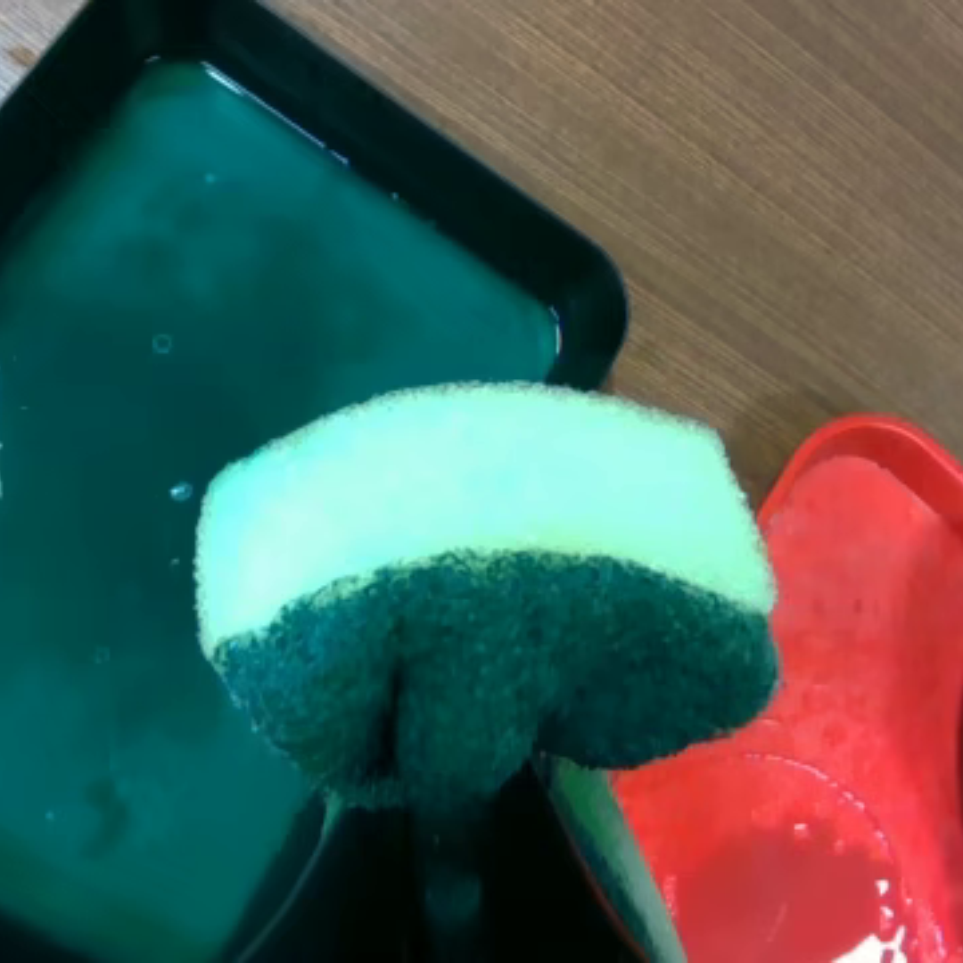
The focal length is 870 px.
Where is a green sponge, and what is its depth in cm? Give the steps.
Position in the image: (485, 584)
Edges: (209, 660), (749, 518)
Size in the image = √((749 - 209)² + (660 - 518)²) = 558 px
True size ≈ 5.0 cm
Depth = focal length · true size / size in the image = 870 · 5.0 / 558 = 7.8 cm
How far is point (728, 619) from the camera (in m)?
0.077
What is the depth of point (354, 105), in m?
0.277
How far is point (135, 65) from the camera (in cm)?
28.1
